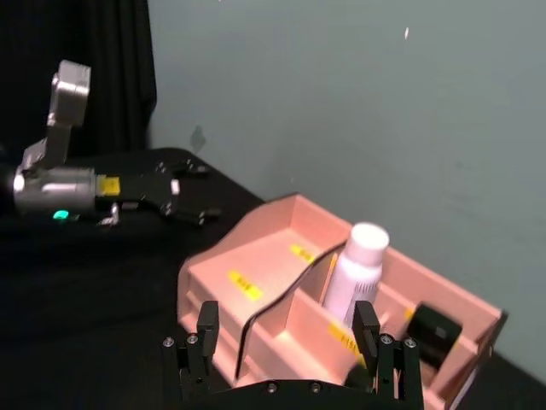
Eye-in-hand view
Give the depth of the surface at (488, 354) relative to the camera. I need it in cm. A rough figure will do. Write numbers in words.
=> twenty-seven centimetres
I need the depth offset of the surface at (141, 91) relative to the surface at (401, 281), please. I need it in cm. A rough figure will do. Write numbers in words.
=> fifty-eight centimetres
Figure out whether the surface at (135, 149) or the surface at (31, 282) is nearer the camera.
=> the surface at (31, 282)
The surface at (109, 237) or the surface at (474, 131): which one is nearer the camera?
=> the surface at (474, 131)
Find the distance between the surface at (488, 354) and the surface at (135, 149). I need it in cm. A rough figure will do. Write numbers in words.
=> one hundred one centimetres
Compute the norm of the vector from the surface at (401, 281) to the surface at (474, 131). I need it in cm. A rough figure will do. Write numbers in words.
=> twenty-two centimetres
